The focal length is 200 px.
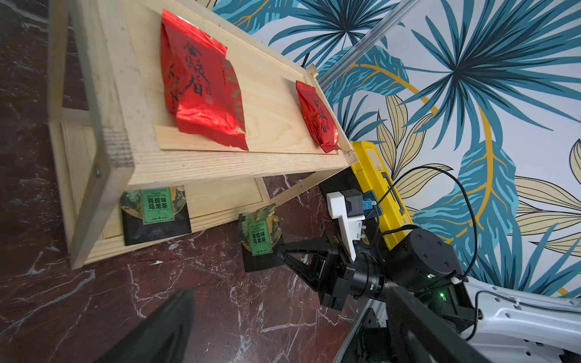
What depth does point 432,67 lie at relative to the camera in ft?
2.100

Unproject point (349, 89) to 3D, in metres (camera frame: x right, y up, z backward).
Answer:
(0.237, 0.341, -0.805)

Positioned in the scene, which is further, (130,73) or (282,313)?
(282,313)

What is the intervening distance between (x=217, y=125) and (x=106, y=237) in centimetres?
20.7

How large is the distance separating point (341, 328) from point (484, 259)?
0.477 m

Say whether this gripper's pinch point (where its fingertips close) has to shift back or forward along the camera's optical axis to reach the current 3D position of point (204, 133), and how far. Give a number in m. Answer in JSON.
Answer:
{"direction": "forward", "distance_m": 0.047}

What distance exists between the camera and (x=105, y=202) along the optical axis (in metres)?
0.112

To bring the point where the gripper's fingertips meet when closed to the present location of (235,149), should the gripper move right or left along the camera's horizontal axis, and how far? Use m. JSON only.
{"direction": "left", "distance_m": 0.045}

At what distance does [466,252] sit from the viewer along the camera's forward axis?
62.3cm

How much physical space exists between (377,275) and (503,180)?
1.821 feet

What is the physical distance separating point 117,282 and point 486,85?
90.3 centimetres

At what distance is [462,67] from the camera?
598 mm

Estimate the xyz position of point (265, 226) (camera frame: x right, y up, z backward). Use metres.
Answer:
(-0.038, -0.067, -0.321)

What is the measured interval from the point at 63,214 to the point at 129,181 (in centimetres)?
20.6

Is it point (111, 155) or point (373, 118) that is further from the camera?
point (373, 118)

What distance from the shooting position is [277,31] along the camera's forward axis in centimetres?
57.1

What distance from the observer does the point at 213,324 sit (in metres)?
0.298

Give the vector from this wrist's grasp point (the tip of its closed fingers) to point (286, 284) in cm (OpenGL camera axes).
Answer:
(-0.7, -15.1, -32.5)

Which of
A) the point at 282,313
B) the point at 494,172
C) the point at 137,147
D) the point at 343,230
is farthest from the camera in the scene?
the point at 494,172

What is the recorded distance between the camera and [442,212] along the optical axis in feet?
2.137

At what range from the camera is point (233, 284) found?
13.51 inches

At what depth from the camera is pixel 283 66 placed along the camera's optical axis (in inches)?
12.18

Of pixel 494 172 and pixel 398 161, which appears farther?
pixel 398 161

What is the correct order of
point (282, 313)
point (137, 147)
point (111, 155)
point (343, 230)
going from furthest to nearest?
point (282, 313), point (343, 230), point (137, 147), point (111, 155)

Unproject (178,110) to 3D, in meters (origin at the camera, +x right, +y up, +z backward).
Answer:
(-0.070, 0.041, -0.127)

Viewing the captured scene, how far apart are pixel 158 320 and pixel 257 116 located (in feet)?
0.588

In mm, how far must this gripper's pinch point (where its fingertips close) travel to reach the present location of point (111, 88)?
128
